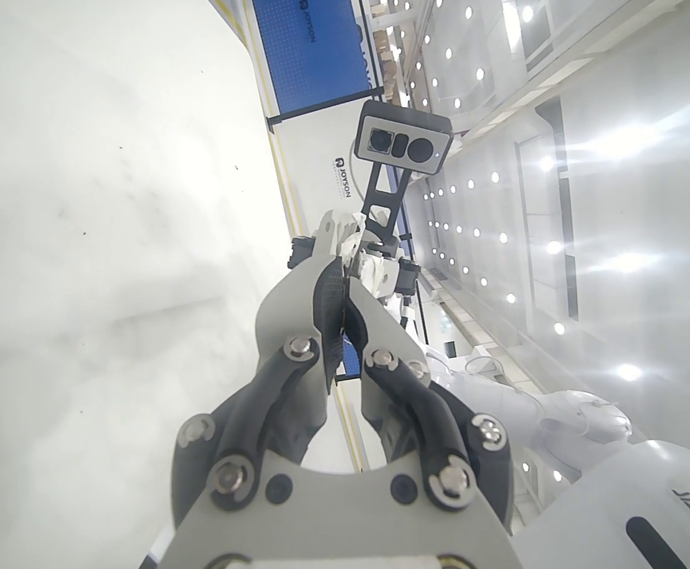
Need depth of the point at (65, 192) from the camera. In cm, please.
19.0
Distance, the point at (598, 308) to the point at (78, 317)? In cm, please.
536.6
Need the closer of the point at (428, 485) and the point at (632, 132) to the camera.
point at (428, 485)
